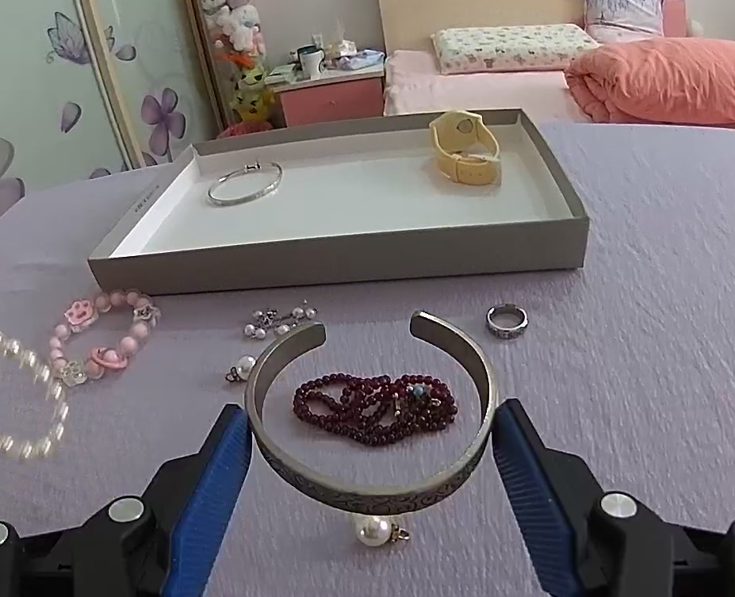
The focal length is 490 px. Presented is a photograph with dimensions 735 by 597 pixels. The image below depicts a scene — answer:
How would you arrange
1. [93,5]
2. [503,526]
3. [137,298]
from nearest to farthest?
1. [503,526]
2. [137,298]
3. [93,5]

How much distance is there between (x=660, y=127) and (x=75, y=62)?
1.591 metres

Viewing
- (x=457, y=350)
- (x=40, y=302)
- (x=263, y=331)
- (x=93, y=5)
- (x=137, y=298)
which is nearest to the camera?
(x=457, y=350)

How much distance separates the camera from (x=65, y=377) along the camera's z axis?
0.255 m

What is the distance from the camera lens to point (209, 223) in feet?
1.256

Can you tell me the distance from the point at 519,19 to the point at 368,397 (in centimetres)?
220.1

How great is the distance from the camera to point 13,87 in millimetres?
987

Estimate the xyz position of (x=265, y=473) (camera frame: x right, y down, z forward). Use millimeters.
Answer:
(-44, 76, 199)

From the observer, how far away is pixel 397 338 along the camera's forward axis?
0.252 meters

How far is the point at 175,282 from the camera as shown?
30.3cm

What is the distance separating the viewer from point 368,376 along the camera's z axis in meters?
0.234

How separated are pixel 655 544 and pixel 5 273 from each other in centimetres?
53.0

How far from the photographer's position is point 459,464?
4.11 inches

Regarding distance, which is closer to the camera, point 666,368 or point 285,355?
point 285,355

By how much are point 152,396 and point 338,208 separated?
0.198 metres

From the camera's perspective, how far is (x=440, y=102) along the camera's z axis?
4.729ft

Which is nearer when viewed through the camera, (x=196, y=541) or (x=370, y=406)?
(x=196, y=541)

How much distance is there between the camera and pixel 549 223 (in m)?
0.253

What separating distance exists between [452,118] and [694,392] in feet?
0.969

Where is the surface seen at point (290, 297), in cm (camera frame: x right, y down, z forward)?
(-4.6, 0.0, 29.2)

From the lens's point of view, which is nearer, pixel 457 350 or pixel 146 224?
pixel 457 350

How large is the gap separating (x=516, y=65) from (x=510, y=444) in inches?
72.43

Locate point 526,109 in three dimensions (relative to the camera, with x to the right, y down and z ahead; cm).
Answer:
(47.2, -55.8, 132.1)
